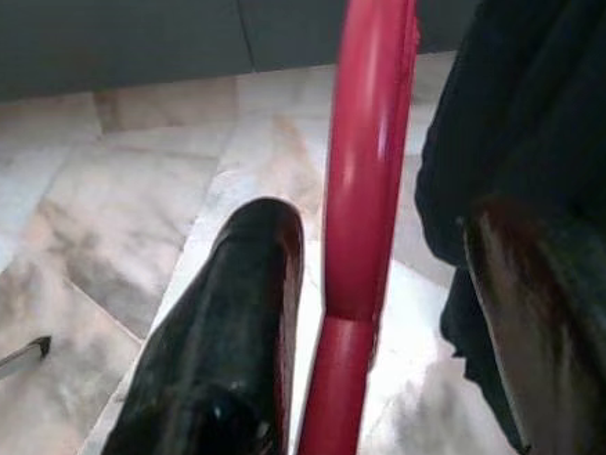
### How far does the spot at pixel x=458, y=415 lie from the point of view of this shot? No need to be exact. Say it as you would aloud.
Seven hundred seventy-six millimetres

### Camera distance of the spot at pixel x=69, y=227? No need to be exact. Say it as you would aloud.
One thousand five millimetres

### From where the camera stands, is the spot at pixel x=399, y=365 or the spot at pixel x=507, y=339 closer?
The spot at pixel x=507, y=339

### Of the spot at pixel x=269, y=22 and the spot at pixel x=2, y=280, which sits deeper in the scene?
The spot at pixel x=2, y=280

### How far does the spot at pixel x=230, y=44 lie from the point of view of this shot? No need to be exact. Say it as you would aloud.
Eight hundred nine millimetres

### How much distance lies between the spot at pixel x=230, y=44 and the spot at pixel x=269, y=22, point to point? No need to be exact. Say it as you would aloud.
Seventy-two millimetres

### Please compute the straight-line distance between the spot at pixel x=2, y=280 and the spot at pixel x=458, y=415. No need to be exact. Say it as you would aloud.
Seven hundred seventy-three millimetres

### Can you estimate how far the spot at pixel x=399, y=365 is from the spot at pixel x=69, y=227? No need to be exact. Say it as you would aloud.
Six hundred twenty-two millimetres

